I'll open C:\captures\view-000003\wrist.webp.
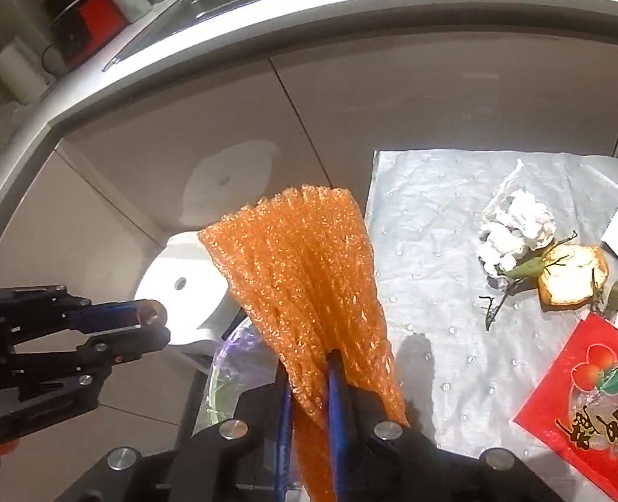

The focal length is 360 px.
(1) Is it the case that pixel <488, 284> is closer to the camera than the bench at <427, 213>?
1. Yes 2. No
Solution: 1.
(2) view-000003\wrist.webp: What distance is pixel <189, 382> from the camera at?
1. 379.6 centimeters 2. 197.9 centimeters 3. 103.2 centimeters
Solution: 3.
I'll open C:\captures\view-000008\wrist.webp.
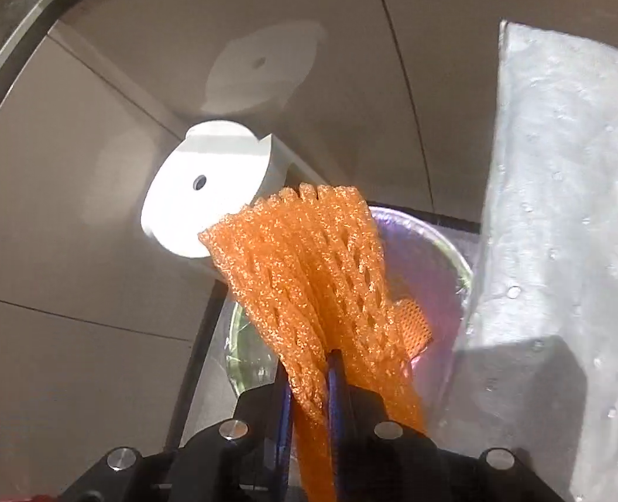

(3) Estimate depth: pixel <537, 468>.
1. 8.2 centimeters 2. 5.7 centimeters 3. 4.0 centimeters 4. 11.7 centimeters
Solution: 4.
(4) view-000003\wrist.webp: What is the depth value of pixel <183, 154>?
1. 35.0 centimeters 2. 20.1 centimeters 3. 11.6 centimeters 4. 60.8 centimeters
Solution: 4.
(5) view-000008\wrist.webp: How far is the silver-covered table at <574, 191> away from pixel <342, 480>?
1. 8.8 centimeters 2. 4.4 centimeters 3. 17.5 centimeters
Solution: 3.
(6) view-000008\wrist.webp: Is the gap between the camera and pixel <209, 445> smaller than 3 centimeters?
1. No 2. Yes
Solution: 1.
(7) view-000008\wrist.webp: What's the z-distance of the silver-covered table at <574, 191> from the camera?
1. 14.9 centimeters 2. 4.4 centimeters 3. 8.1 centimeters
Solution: 1.
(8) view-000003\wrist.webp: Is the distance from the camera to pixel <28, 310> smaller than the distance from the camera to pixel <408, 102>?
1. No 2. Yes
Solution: 2.
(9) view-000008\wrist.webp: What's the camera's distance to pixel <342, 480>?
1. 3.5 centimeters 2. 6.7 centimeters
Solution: 2.
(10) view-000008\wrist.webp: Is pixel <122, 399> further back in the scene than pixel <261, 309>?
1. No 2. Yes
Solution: 2.
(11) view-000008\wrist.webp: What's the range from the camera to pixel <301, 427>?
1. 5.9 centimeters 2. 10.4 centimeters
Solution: 2.
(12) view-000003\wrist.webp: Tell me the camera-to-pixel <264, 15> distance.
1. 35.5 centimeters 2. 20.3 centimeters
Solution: 1.
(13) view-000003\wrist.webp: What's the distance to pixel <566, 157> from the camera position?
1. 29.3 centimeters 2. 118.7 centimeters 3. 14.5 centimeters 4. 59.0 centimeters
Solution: 1.
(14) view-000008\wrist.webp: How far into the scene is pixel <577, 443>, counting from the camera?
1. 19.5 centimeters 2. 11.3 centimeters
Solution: 2.
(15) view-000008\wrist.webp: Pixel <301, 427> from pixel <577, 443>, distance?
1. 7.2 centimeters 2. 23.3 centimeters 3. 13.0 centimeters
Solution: 3.
